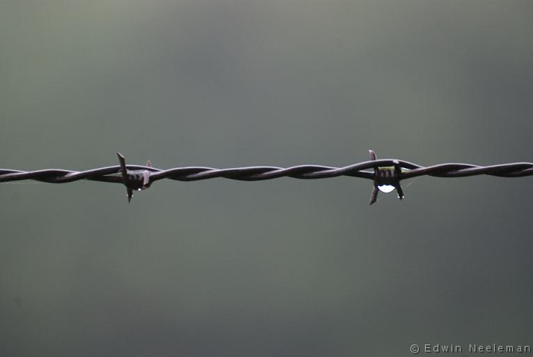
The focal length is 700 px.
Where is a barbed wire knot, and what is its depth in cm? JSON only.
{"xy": [386, 178], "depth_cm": 33.0}
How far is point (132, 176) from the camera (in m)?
0.34
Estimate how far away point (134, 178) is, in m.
0.34
